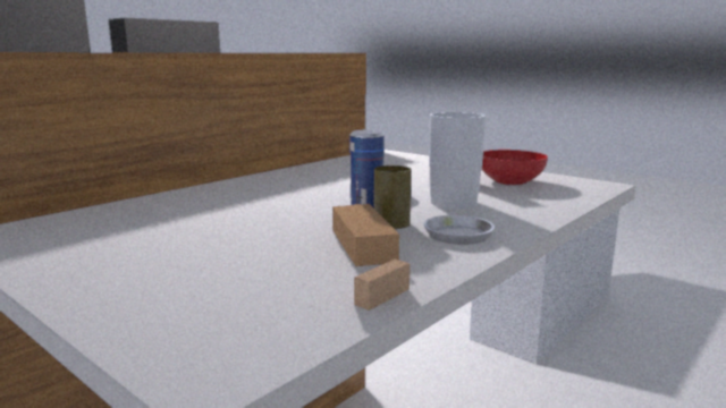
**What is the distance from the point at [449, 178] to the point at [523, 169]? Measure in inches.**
8 inches

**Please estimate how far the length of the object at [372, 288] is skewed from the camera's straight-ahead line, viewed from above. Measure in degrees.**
41°

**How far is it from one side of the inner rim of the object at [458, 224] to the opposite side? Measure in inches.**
4 inches

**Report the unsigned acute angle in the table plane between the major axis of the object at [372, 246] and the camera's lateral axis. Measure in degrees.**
76°

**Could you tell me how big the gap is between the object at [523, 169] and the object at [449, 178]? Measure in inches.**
4 inches

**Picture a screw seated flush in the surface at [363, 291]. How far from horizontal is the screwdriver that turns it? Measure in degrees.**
0°

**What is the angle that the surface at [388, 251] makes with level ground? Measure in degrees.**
90°

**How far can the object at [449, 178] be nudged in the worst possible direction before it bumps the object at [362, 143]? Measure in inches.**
4 inches

